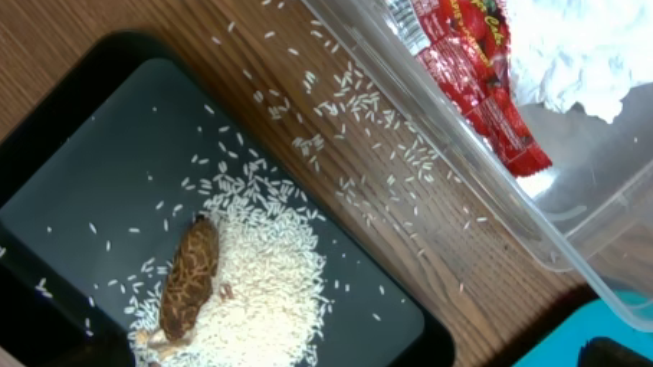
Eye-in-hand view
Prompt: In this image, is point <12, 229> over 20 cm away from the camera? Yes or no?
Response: Yes

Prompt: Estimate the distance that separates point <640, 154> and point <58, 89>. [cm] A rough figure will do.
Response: 35 cm

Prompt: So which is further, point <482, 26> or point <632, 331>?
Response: Point <632, 331>

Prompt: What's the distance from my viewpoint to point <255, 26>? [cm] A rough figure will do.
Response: 28 cm

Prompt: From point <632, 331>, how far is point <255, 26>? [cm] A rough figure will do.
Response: 33 cm

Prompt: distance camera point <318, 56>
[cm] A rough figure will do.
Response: 29 cm

